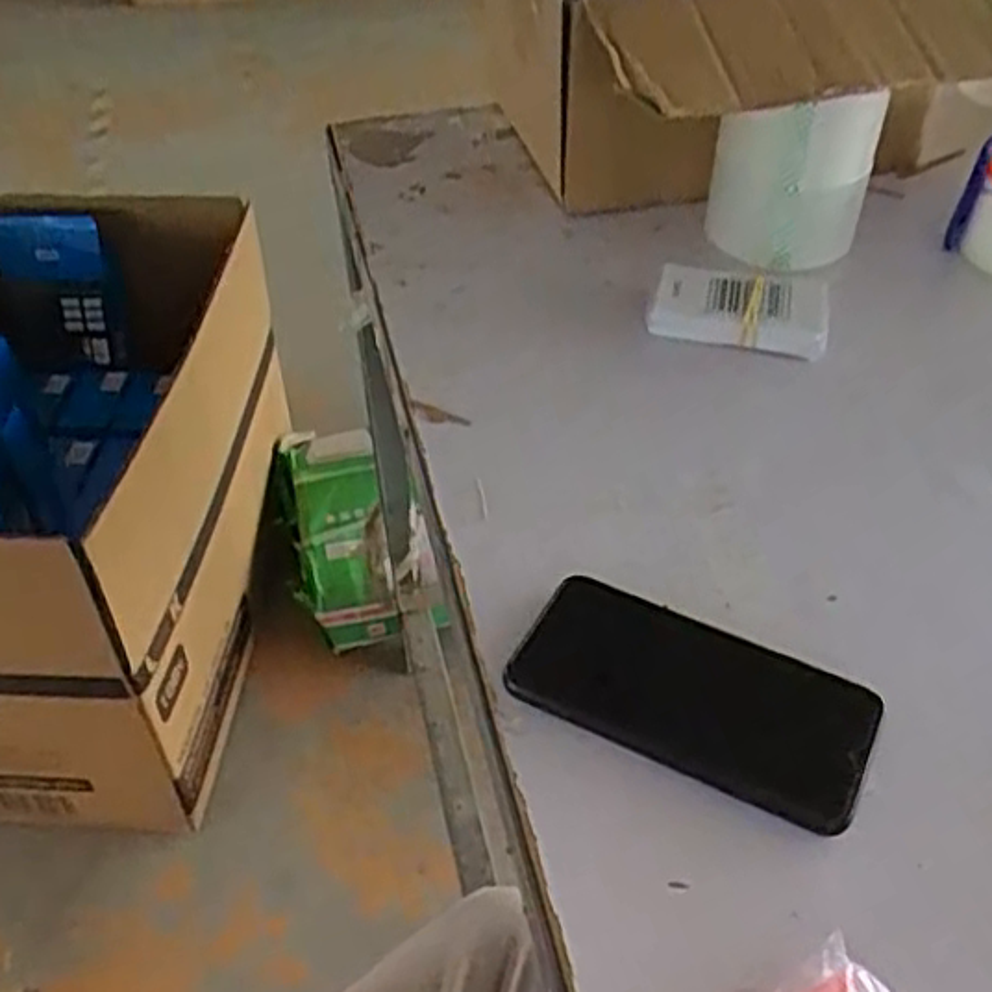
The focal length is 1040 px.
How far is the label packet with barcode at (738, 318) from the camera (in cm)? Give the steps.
Opposite edges: (648, 301), (828, 327)
Actual size across the view ~ 11.9 cm
Size in the image = sqrt((828 - 648)**2 + (327 - 301)**2) = 182 px
Distance from the camera = focal length * actual size / size in the image = 1040 * 11.9 / 182 = 68.0 cm
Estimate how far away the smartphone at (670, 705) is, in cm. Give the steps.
Opposite edges: (525, 634), (864, 779)
Actual size across the view ~ 16.6 cm
Size in the image = sqrt((864 - 525)**2 + (779 - 634)**2) = 369 px
Distance from the camera = focal length * actual size / size in the image = 1040 * 16.6 / 369 = 46.8 cm
